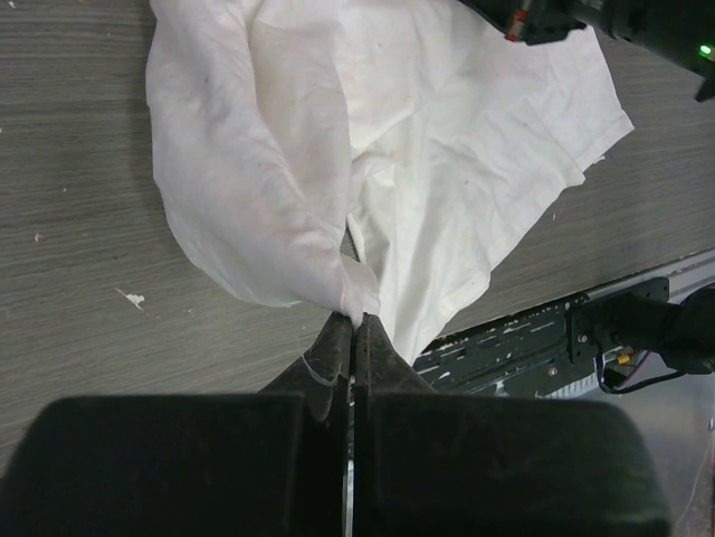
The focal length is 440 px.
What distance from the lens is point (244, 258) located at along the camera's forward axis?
0.546 feet

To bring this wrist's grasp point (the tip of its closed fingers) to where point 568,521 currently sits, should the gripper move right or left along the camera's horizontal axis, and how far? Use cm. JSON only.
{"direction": "right", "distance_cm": 1.7}

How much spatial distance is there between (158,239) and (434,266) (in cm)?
23.5

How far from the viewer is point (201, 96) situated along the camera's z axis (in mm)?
206

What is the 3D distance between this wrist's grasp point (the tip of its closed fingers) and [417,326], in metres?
0.253

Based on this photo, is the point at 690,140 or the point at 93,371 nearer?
the point at 93,371

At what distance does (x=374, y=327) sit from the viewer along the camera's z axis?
12.7 centimetres

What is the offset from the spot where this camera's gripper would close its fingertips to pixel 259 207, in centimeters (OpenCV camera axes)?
(-3.5, -4.1, 1.8)

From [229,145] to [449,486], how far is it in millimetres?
184

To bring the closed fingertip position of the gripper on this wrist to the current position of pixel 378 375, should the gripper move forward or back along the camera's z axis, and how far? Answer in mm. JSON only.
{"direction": "back", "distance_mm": 60}

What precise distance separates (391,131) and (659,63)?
0.405 meters

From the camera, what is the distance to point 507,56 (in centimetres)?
40.7

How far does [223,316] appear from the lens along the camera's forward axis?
1.097 ft

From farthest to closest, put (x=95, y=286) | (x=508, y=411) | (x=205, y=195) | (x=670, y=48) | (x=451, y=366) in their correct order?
1. (x=451, y=366)
2. (x=95, y=286)
3. (x=670, y=48)
4. (x=205, y=195)
5. (x=508, y=411)

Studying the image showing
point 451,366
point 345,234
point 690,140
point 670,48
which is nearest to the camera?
point 670,48

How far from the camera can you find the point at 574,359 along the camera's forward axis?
0.526m

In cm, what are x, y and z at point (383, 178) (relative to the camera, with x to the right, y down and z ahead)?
(2.2, -7.6, 36.5)

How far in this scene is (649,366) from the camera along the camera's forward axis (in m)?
0.606

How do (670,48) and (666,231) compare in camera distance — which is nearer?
(670,48)

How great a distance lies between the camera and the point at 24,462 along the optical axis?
1.26 inches

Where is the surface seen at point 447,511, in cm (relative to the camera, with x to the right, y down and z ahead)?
(0.6, 1.7, 3.0)

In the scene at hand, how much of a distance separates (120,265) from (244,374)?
4.85 inches

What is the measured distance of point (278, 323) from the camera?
14.00 inches

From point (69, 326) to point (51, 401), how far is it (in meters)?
0.054

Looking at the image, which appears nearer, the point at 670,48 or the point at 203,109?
the point at 203,109

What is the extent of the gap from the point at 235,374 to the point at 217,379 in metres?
0.014

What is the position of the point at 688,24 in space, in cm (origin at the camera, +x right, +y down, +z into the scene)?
(17.4, -12.9, 22.9)
